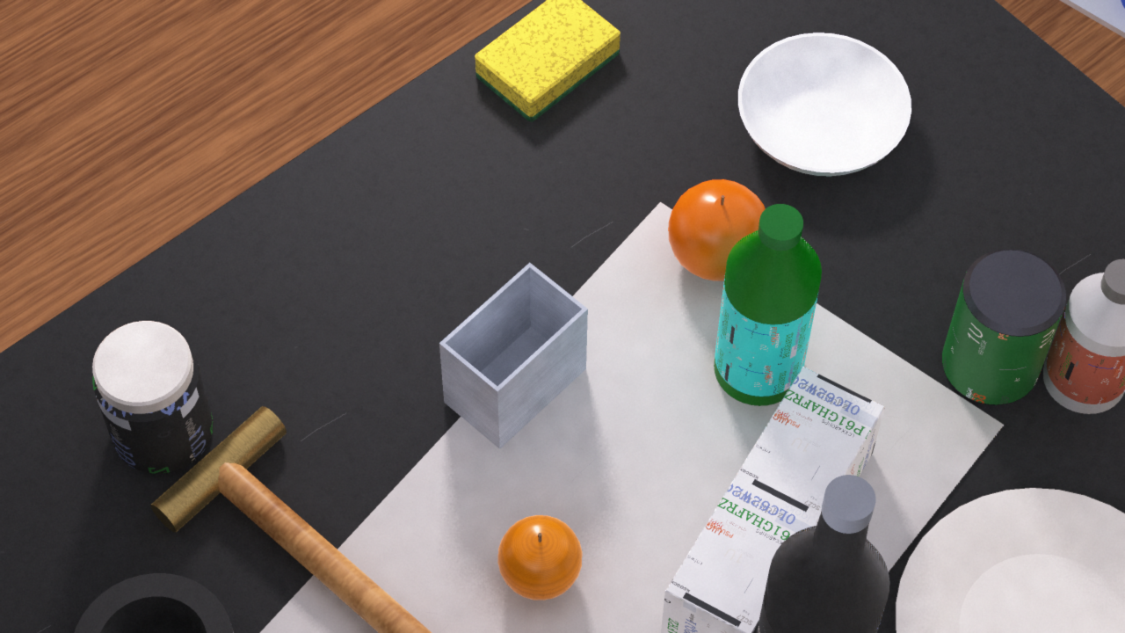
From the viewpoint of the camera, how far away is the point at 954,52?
1.868 m

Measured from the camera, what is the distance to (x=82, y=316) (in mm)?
1731

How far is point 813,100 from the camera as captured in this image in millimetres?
1836

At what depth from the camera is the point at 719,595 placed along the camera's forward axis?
1.532 meters

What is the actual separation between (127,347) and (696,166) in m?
0.488

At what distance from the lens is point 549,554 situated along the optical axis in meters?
1.568

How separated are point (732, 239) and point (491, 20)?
1.294 metres

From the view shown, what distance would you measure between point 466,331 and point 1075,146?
53.9 cm

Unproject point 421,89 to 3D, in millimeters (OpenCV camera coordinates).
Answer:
(-116, -186, 1845)

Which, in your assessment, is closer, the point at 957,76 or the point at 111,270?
the point at 957,76

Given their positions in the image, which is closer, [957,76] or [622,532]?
[622,532]

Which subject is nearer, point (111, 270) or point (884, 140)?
point (884, 140)

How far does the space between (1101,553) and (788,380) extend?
0.257 m

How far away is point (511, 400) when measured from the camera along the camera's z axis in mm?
1627

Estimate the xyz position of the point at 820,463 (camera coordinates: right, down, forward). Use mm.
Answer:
(181, 104, 1584)

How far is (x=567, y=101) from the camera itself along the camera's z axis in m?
1.839

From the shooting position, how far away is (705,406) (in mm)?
1690
